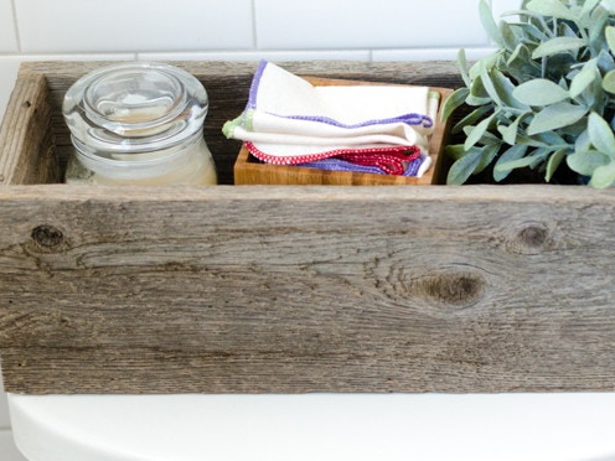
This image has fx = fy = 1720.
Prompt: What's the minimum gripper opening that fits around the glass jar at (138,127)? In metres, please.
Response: 0.095 m.

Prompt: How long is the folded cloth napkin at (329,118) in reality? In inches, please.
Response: 5.8 in.

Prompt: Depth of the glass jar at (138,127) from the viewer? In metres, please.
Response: 1.158 m.

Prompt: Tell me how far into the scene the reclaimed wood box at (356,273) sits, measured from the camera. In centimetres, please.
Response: 111.6 cm.

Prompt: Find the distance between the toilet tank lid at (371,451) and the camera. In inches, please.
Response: 44.1 in.

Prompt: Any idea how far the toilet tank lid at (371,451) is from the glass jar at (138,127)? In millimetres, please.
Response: 268 mm.

